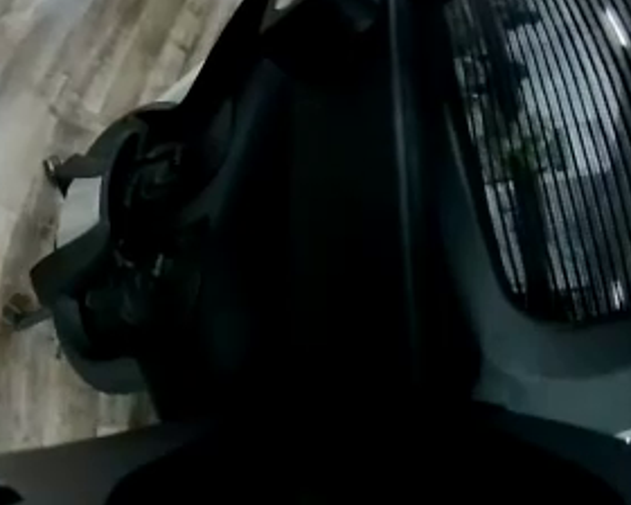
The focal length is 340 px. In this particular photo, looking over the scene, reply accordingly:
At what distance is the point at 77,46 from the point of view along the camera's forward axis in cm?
87.5

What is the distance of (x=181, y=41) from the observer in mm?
1146

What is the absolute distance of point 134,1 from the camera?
1.014 metres

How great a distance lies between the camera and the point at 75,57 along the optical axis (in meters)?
0.872

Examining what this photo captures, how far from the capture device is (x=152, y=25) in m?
1.065

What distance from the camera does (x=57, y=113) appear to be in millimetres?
845
